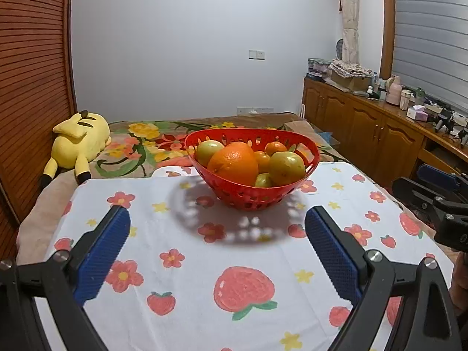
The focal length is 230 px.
- In the camera view, which way is the yellow plush toy from the red perforated basket at (239, 196): left or right?
- left
- Would the large orange at (233, 163) be too wide for fingers opened to 20 cm?
- no
- Taking the red perforated basket at (239, 196) as the starting point, is the wooden sideboard at (381, 141) up or down in the frame?
- up
- Someone wants to drag the yellow plush toy to the wooden sideboard at (381, 141). Do they drag it right or left in the picture?
- right
- To bring the large orange at (233, 163) to the yellow plush toy, should the robot move it toward the left or the right side of the image?
- left
